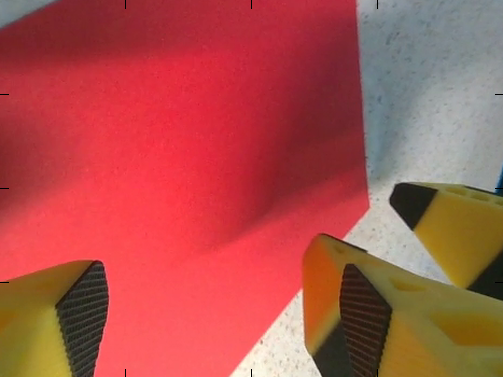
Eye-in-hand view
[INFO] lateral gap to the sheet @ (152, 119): Left 0.9 in
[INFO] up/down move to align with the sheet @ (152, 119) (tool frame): Up 0.7 in
